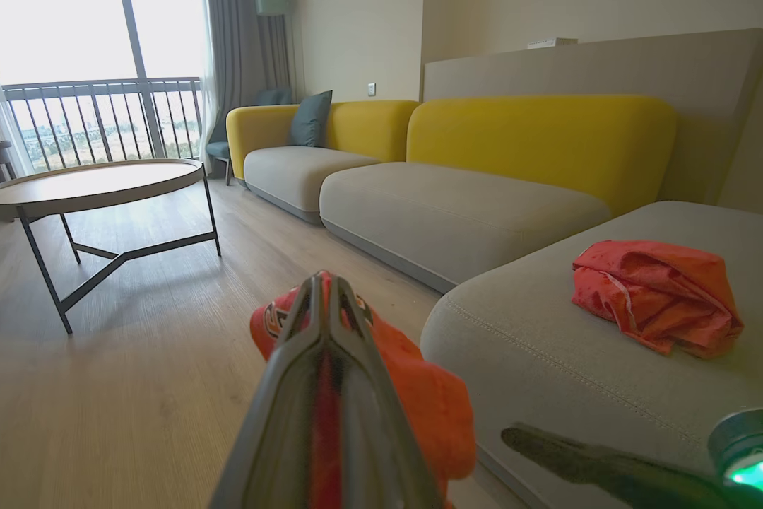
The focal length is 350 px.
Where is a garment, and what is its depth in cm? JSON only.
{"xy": [651, 285], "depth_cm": 43.8}
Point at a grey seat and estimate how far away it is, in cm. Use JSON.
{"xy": [560, 375], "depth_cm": 46.6}
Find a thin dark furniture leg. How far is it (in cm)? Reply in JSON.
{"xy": [20, 209], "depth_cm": 94.2}
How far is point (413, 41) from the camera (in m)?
2.07
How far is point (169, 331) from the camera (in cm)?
114.3
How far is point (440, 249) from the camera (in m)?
1.13
